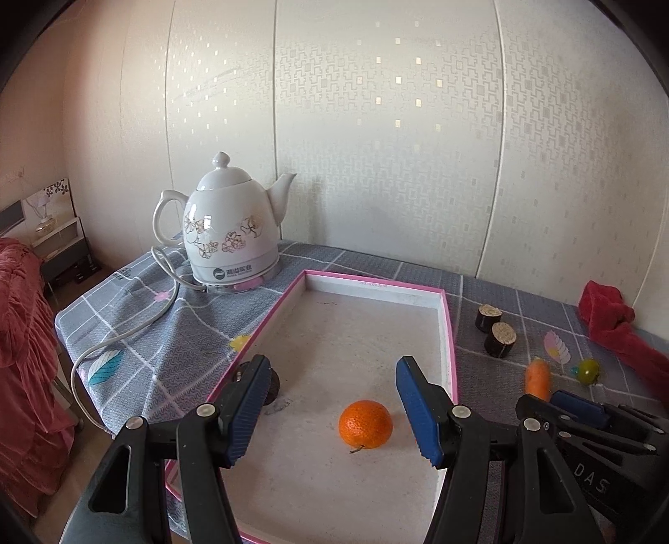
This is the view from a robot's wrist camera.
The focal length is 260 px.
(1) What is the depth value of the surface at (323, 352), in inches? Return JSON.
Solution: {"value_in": 10.2}
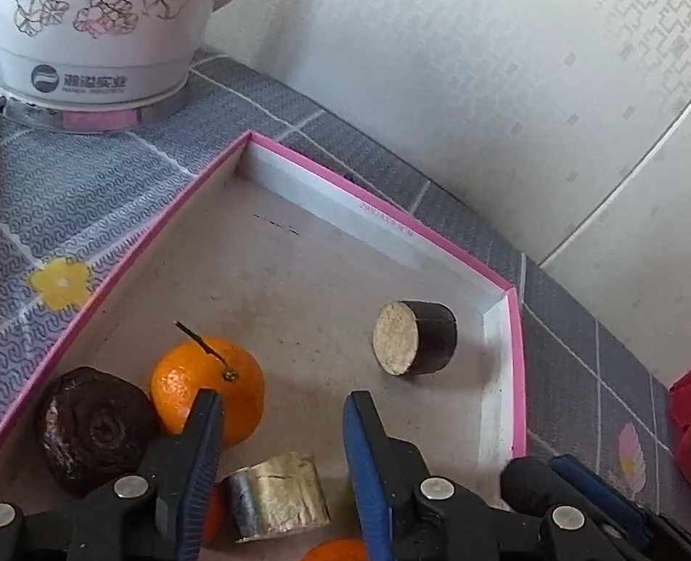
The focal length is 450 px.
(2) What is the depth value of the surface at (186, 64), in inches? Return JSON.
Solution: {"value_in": 9.9}
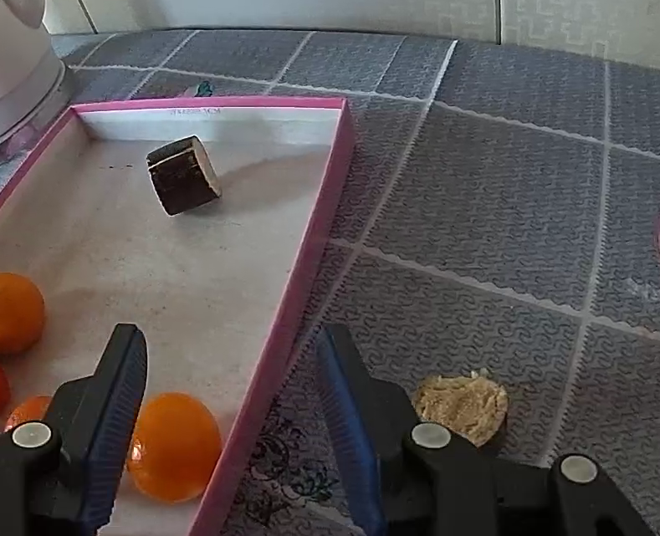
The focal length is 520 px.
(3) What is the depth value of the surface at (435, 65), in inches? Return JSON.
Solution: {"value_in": 11.6}
